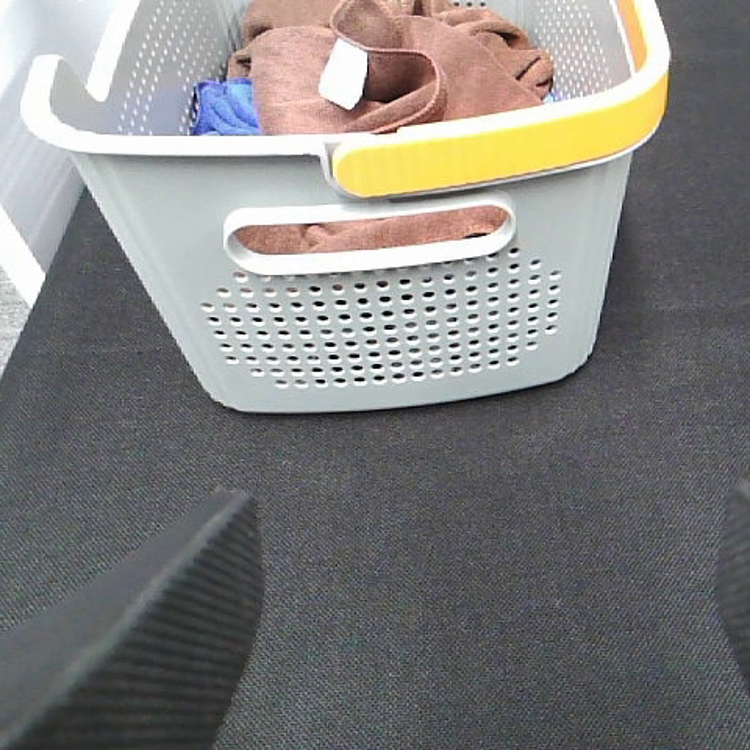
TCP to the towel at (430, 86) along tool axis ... 358 millimetres.
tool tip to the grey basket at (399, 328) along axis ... 249 millimetres.
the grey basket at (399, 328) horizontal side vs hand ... Left.
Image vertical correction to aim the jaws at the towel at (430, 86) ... Up.
